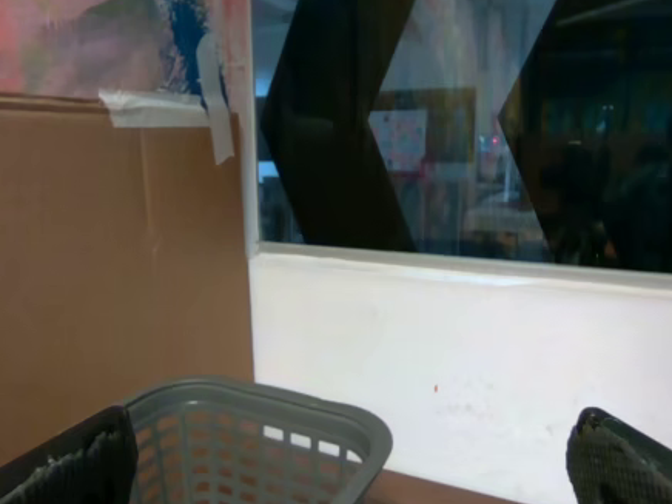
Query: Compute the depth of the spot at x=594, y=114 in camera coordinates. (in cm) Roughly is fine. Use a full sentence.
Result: The camera is separated from the spot at x=594, y=114 by 67 cm.
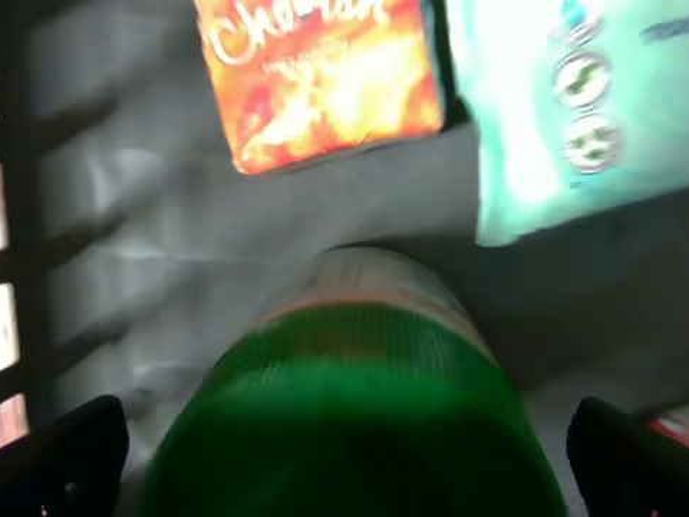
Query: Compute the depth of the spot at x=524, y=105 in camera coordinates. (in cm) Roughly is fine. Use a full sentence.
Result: The camera is separated from the spot at x=524, y=105 by 12 cm.
